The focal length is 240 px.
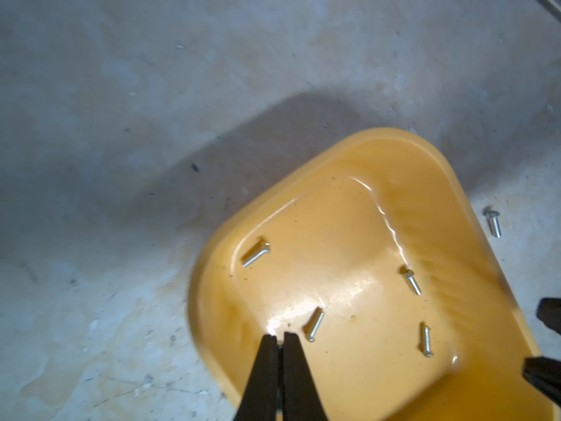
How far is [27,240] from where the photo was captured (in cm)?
16.7

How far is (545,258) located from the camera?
0.211 m

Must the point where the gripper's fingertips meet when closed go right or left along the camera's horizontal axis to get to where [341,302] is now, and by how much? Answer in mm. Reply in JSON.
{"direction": "right", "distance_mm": 46}

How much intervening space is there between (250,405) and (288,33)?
0.209 metres

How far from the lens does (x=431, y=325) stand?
0.200m

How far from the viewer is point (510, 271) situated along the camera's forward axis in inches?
8.18

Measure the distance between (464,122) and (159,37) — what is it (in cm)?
24.8

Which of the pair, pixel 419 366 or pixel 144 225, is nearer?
pixel 144 225

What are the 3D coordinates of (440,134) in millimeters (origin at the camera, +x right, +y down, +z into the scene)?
(135, -60, 193)

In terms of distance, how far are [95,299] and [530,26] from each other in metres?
0.410

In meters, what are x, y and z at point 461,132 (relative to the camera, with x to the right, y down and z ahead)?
(0.155, -0.063, 0.195)

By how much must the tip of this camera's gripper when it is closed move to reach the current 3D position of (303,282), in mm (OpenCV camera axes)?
(15, 3, 90)

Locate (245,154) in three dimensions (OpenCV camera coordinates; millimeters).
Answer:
(-26, -39, 178)

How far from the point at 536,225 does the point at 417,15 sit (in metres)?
0.205

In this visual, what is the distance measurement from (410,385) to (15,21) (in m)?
0.387

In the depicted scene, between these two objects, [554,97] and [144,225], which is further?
[554,97]

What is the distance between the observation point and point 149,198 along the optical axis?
0.173 metres

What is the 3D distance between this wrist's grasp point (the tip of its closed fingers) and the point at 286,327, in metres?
0.097

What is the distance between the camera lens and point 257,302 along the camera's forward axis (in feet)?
0.600

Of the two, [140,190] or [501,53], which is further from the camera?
[501,53]

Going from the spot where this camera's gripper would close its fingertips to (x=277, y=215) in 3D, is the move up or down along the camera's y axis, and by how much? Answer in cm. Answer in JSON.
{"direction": "up", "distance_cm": 4.6}

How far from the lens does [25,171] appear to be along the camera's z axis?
16.5 cm

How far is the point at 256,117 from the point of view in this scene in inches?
7.01

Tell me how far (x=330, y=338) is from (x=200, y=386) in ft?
0.347

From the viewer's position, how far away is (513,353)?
15.5cm
